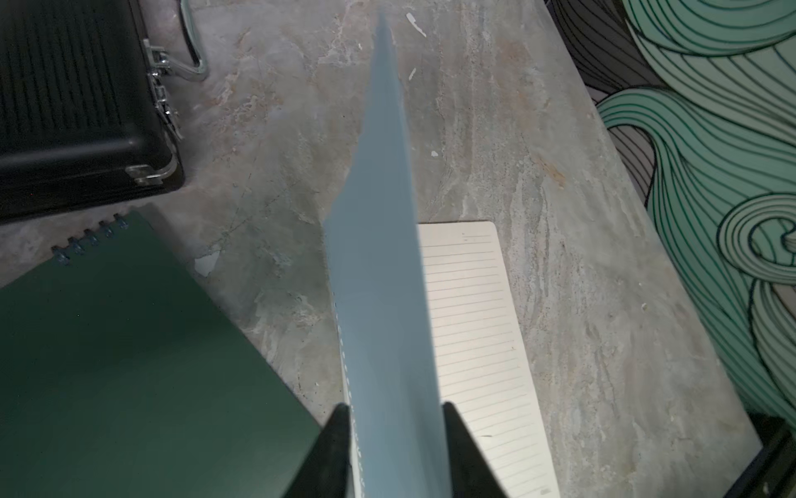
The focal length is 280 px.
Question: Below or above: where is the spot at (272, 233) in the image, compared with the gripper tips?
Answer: Above.

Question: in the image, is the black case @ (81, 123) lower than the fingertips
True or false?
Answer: False.

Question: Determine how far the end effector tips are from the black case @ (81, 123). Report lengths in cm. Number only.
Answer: 23.2

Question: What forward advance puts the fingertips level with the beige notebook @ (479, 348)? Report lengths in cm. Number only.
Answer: 13.8

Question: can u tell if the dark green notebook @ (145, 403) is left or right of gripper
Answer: left

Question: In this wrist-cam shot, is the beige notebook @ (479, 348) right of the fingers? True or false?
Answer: True.

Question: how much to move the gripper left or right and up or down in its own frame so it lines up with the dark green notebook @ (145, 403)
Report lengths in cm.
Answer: 16.4 to the left, 7.8 down

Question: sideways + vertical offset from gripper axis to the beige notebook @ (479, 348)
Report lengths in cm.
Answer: 8.3 to the right, 11.0 down

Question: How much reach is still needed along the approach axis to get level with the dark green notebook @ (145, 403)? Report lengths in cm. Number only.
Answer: 6.0

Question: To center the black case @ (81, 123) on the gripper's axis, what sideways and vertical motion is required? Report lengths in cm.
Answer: 18.5 to the left, 7.8 up

